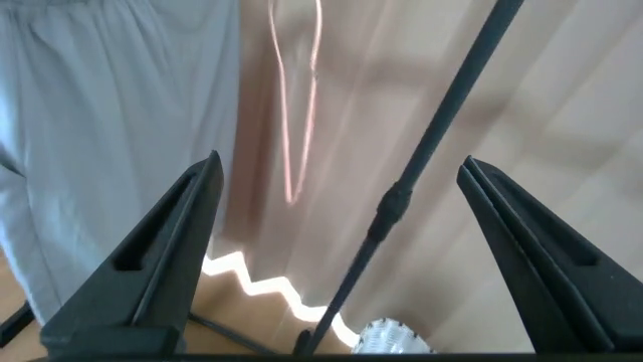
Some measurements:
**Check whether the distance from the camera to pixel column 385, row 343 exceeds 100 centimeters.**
No.

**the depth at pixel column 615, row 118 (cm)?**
49.2 centimeters.

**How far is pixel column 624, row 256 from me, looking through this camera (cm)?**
64.4 centimeters.

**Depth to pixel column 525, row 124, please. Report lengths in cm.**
53.1 centimeters.

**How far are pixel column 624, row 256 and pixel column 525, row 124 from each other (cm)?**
38.0 centimeters.

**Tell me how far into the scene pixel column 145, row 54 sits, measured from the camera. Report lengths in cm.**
37.8 centimeters.

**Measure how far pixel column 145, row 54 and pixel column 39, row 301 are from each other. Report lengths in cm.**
36.0 centimeters.

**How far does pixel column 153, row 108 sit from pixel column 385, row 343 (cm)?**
59.1 centimeters.

